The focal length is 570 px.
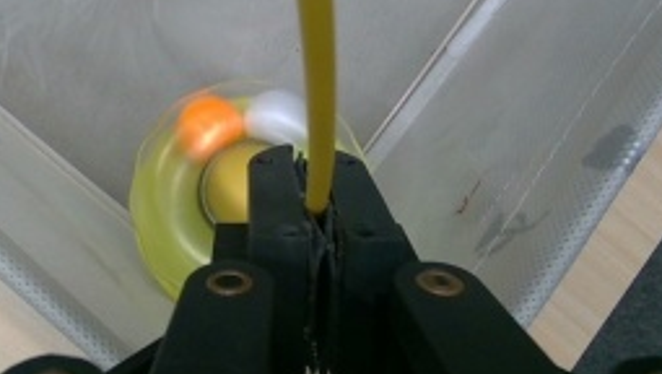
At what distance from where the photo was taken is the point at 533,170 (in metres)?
0.149

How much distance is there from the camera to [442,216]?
18.3 centimetres

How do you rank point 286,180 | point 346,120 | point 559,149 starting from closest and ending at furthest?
point 286,180
point 559,149
point 346,120

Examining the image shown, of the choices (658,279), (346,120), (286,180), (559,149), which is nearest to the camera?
(286,180)

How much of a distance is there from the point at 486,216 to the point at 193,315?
106 millimetres

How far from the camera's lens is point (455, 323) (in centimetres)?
6.8

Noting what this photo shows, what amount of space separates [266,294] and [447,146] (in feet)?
0.548

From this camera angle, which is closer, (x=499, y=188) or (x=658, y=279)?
(x=499, y=188)

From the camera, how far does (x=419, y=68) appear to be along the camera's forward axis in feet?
1.027

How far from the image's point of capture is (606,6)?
178mm

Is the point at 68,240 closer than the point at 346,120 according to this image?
Yes

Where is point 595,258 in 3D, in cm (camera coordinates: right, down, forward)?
(14.2, 3.8, 33.2)

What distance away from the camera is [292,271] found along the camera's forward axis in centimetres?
8.3

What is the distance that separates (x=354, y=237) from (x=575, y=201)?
62 millimetres

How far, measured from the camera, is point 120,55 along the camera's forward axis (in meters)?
0.285

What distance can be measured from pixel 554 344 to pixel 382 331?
27.4 cm

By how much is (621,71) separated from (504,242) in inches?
1.93

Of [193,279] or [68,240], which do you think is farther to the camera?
[68,240]

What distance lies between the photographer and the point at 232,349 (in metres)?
0.061

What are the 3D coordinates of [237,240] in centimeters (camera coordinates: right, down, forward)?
(-1.6, 0.9, 9.4)

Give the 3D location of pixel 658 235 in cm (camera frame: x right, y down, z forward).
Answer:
(17.7, 2.6, 33.8)

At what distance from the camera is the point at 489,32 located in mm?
302

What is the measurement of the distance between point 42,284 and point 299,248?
0.052m
